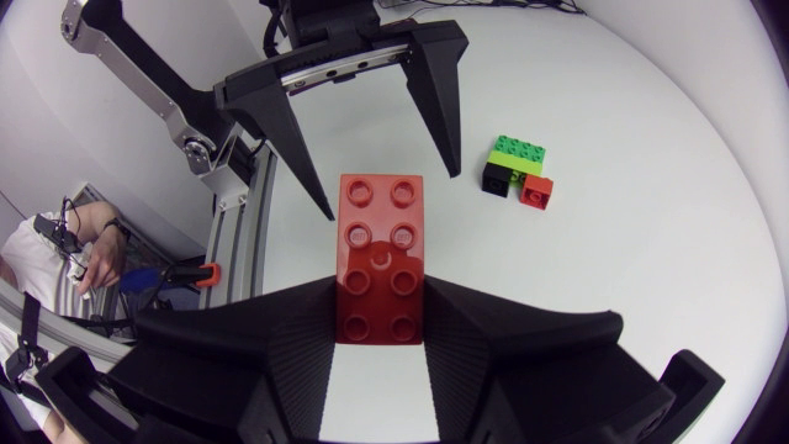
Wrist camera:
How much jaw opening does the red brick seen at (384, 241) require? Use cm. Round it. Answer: 3 centimetres.
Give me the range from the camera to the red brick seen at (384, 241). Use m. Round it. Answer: 0.10 metres.
